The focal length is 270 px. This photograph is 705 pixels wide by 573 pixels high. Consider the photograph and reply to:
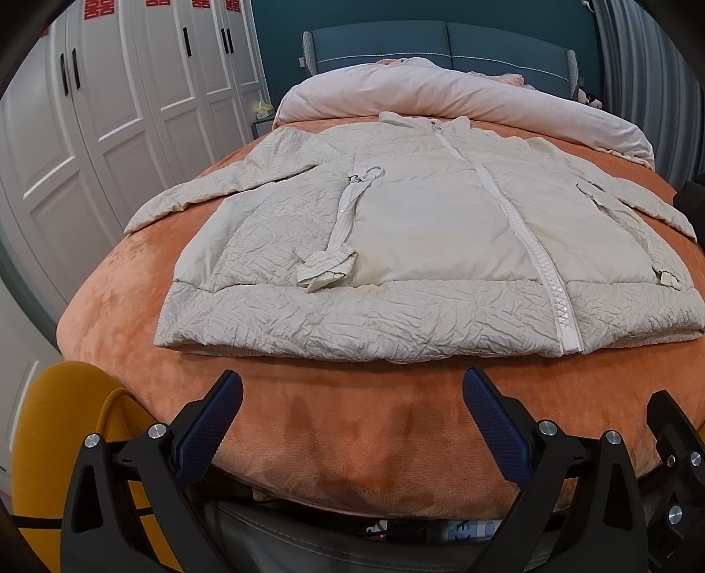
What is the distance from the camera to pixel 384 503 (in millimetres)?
108

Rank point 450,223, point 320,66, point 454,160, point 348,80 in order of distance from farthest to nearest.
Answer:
point 320,66 > point 348,80 > point 454,160 > point 450,223

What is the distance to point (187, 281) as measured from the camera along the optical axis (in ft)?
0.590

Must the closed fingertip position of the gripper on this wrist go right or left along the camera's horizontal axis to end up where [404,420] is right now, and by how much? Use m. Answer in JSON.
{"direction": "right", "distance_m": 0.028}

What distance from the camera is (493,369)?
14.7 centimetres

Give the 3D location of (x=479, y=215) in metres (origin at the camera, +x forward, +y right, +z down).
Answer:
(0.184, 0.095, -0.061)

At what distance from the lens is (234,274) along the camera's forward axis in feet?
0.591

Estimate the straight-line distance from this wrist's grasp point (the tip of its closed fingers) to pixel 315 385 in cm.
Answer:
4.0

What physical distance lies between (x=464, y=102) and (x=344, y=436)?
1026 millimetres

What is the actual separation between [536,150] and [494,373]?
0.527 m

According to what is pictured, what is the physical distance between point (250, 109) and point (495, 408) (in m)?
2.143

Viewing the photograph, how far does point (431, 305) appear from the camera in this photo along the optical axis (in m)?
0.128

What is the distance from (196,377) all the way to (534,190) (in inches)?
13.74

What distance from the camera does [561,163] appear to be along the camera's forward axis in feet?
1.152

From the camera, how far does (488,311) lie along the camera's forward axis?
122mm

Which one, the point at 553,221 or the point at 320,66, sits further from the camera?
the point at 320,66

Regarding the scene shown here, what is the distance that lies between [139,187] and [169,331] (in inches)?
45.94

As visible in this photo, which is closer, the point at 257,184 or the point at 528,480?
the point at 528,480

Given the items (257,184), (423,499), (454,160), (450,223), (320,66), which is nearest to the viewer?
(423,499)

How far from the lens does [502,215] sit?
0.191 m

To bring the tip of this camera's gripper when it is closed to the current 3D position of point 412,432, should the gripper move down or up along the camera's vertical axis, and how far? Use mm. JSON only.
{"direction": "down", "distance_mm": 37}

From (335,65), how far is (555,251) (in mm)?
1876

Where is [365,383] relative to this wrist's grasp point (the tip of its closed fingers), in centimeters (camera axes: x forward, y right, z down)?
(2.4, 0.7, 1.6)

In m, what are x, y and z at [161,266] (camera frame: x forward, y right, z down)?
(0.269, -0.234, -0.037)

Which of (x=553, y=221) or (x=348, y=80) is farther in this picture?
(x=348, y=80)

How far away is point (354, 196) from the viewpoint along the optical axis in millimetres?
242

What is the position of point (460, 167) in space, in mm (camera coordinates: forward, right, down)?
(274, 123, -151)
